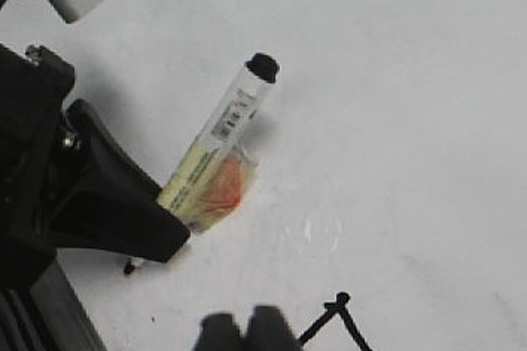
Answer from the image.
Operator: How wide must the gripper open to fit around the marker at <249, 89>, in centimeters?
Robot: 1.7 cm
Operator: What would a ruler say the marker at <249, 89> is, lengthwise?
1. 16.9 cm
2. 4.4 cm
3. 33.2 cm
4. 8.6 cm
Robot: 4.
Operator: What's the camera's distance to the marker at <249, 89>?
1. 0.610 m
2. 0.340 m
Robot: 2.
